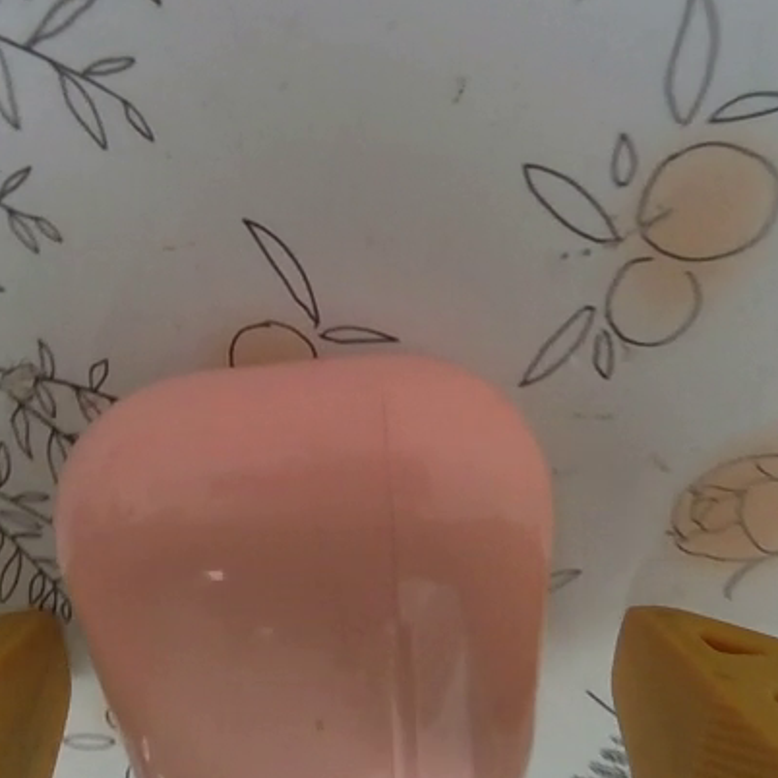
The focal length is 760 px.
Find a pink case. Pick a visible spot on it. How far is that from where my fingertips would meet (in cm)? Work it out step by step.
Where the fingertips would meet: at (341, 647), depth ≈ 9.4 cm
Pink case: at (306, 585), depth ≈ 6.2 cm
Ahead = object depth − fingertip depth = 6.2 − 9.4 = -3.2 cm
Right of the fingertips ≈ -0.3 cm
Down from the fingertips ≈ -1.7 cm
Straight-line distance = √(ahead² + right² + down²) = √((-3.2)² + (-0.3)² + (-1.7)²) = 3.6 cm
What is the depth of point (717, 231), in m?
0.069
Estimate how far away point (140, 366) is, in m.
0.074
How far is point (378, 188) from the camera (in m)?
0.066
